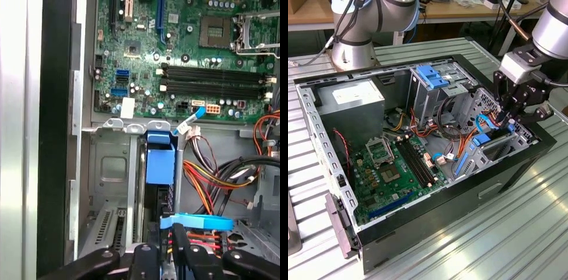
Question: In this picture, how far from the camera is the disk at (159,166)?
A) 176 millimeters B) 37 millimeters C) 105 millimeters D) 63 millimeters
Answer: A)

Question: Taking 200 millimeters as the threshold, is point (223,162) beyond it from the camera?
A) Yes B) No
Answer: A)

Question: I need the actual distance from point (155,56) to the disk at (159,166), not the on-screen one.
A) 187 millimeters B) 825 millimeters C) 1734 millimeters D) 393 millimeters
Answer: A)

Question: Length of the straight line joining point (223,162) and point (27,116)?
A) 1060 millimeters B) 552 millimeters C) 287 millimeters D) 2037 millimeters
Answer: C)

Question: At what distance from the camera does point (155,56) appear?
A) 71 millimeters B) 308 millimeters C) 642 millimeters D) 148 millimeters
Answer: B)

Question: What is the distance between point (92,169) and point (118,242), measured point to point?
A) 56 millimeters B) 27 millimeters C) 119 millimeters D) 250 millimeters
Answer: C)

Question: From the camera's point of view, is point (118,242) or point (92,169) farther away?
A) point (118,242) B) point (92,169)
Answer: B)

